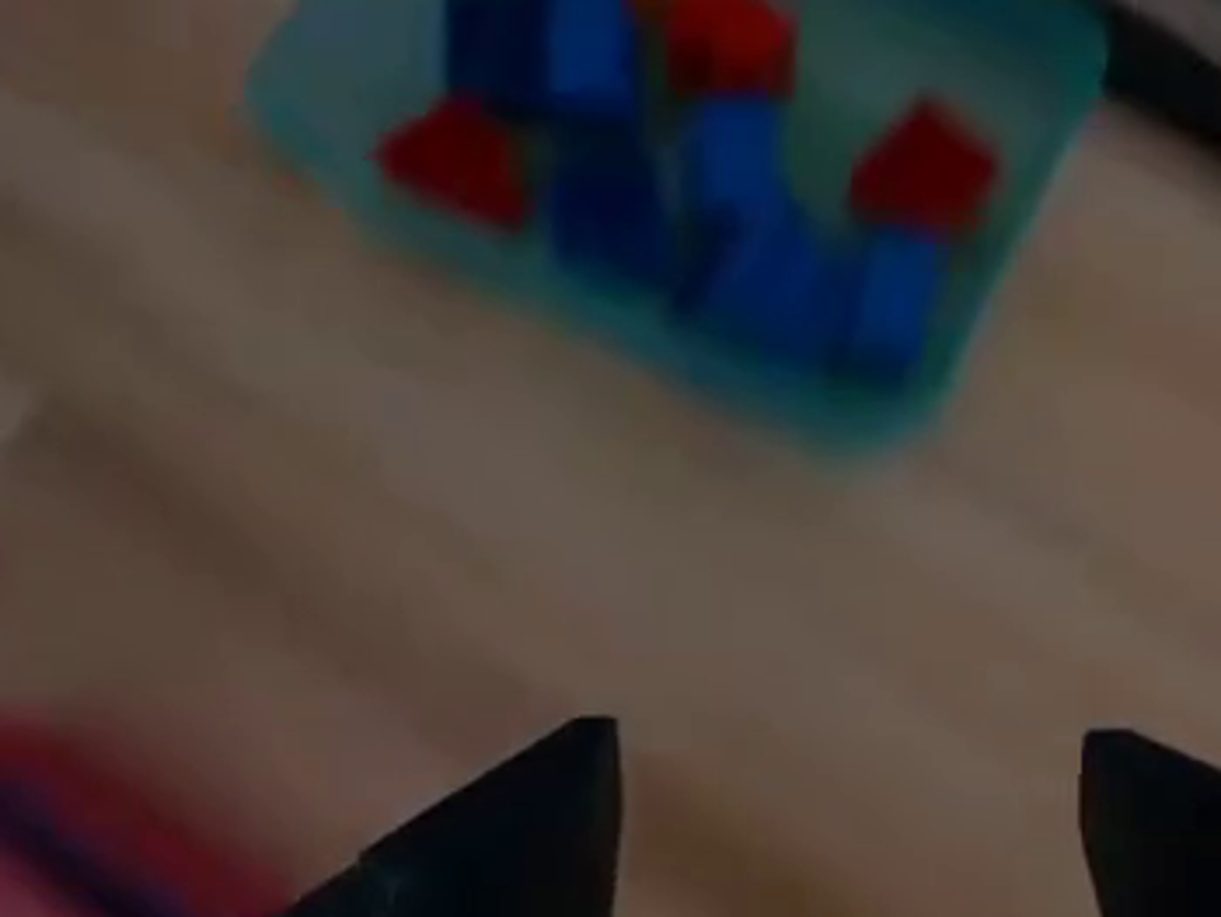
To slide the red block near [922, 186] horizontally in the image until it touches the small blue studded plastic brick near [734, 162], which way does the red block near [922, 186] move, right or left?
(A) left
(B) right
A
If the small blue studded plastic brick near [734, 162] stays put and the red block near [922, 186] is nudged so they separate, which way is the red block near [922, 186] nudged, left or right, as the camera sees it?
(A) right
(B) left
A
